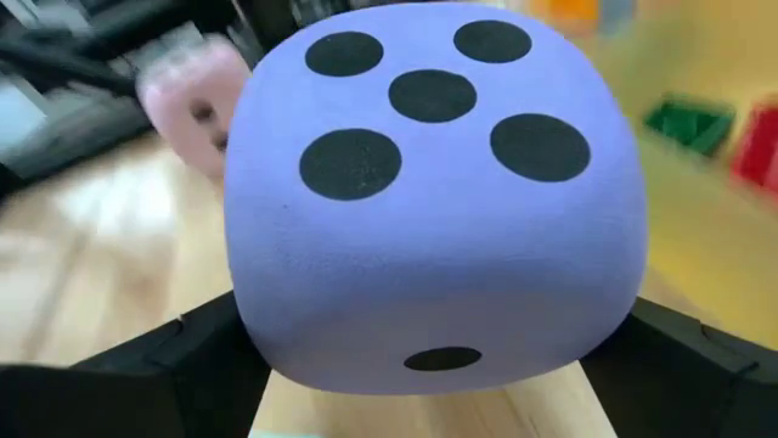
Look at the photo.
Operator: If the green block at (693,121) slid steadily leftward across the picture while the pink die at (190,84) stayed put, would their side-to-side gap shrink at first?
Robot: yes
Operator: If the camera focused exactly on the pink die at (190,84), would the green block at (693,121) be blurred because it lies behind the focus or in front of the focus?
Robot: in front of the focus
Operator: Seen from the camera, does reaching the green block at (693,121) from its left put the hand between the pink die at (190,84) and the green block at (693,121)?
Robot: yes
